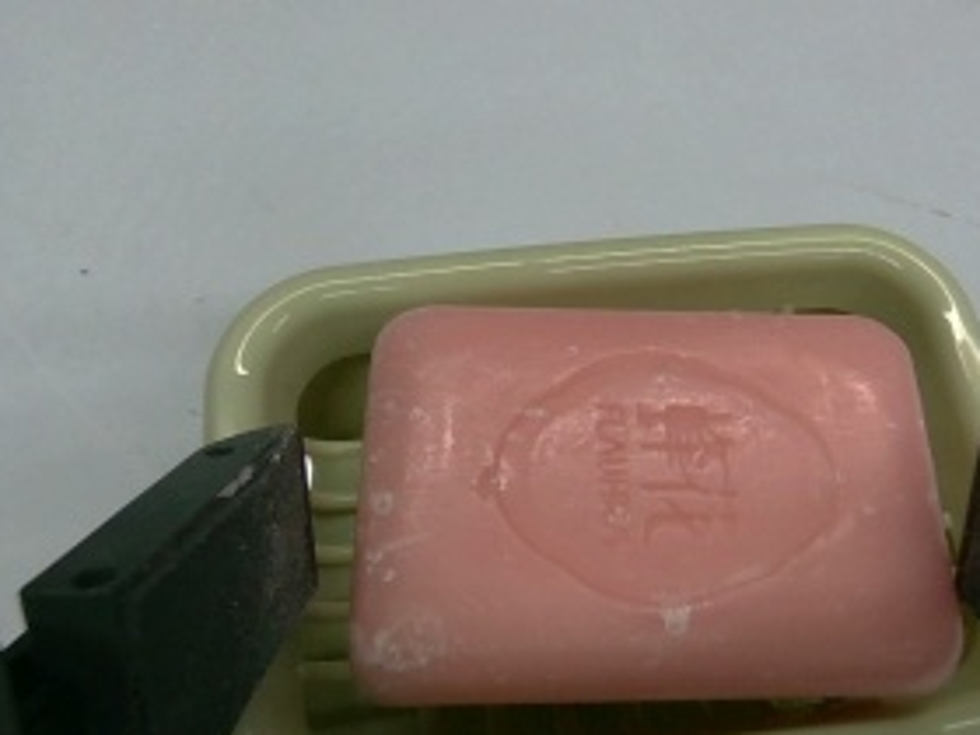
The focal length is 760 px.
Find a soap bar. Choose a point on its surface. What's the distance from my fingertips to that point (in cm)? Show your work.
Where the fingertips would meet: pixel (629, 464), depth ≈ 11.2 cm
Soap bar: pixel (649, 509), depth ≈ 9.4 cm
Forward = object depth - fingertip depth = 9.4 - 11.2 = -1.8 cm
Right of the fingertips ≈ 0.1 cm
Down from the fingertips ≈ 0.4 cm
Straight-line distance = sqrt(forward^2 + right^2 + down^2) = sqrt((-1.8)^2 + 0.1^2 + 0.4^2) = 1.8 cm
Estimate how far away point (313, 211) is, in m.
0.159
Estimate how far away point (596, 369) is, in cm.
10.0
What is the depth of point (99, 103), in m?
0.166
